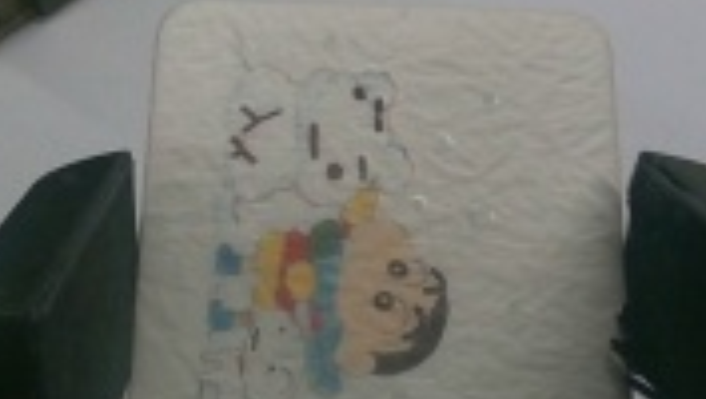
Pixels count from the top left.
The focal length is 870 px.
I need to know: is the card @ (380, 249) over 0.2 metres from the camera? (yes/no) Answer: No
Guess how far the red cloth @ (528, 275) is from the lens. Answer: This photo doesn't show any red cloth.
